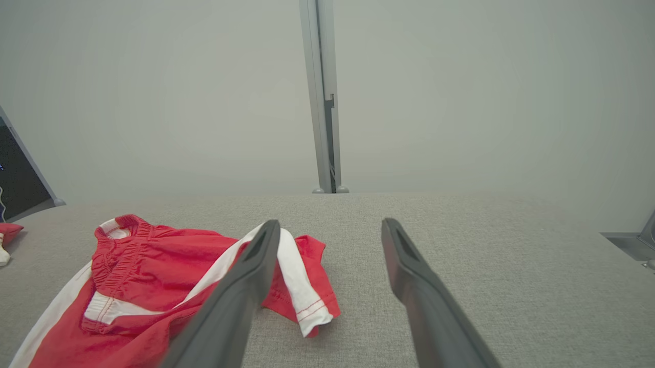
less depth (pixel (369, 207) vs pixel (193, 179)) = pixel (369, 207)
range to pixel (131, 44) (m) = 0.614
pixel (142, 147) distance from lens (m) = 0.755
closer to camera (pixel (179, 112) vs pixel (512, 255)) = pixel (512, 255)
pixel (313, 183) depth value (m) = 0.768
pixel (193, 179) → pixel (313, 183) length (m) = 0.384
